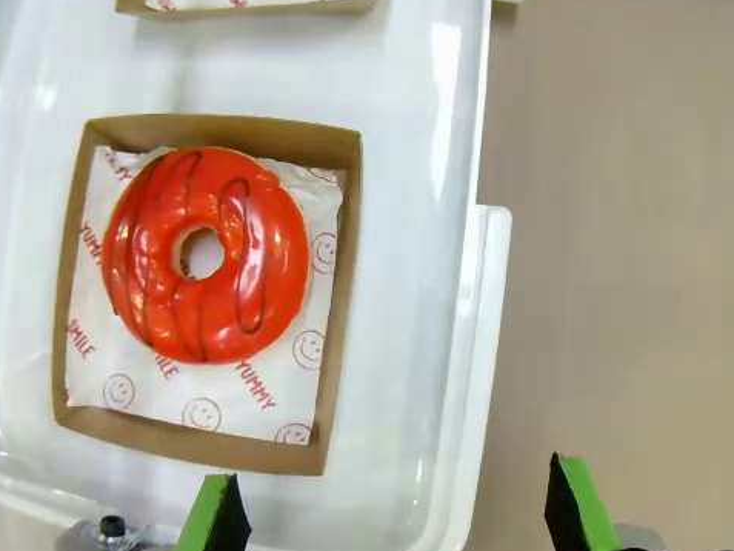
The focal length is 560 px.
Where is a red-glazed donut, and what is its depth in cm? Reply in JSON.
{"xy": [217, 319], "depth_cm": 21.9}
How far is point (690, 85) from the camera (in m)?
0.23
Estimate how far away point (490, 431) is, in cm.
25.1
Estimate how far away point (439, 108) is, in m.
0.24
